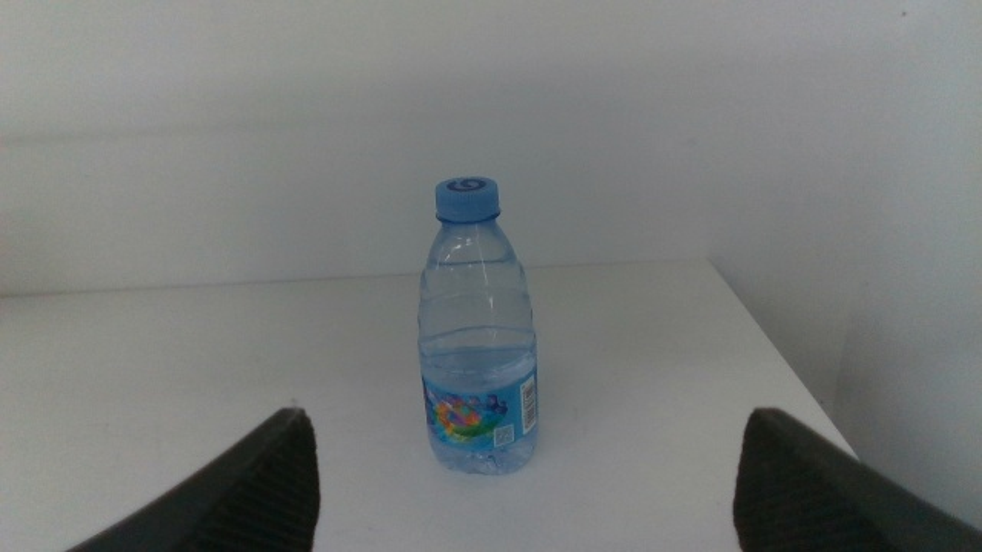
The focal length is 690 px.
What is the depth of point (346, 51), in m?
0.578
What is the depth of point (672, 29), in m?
0.574
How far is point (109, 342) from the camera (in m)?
0.554
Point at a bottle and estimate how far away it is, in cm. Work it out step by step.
Pixel: (476, 305)
Edges: (473, 178), (479, 472)
Span in the image = sqrt((479 - 473)^2 + (472 - 178)^2) = 294 px
Actual span: about 16.6 cm
Depth = focal length * actual span / span in the image = 690 * 16.6 / 294 = 39.0 cm
